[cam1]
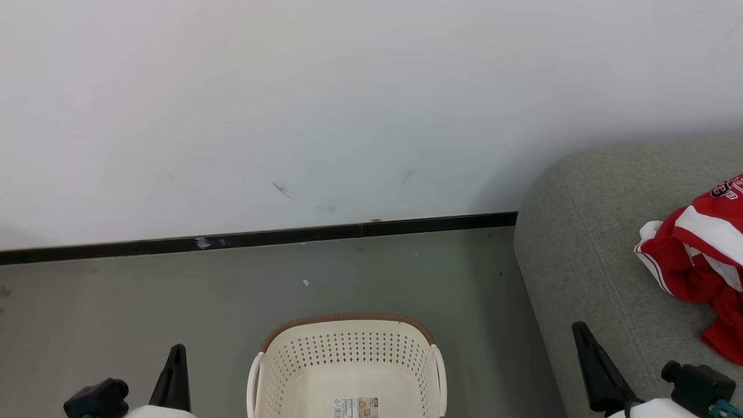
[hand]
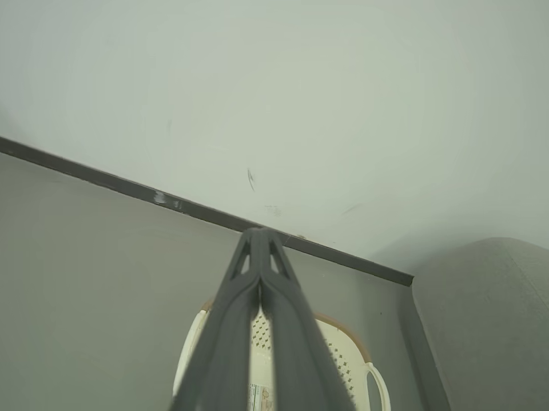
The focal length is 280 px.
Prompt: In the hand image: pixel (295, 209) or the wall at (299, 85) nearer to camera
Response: The wall at (299, 85), I think.

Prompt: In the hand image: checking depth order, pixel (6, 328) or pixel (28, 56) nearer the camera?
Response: Pixel (6, 328), by the look of it.

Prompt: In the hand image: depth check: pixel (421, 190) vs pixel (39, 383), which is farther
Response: Pixel (421, 190) is further away.

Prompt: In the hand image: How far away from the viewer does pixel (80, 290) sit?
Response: The depth is 19.9 inches.

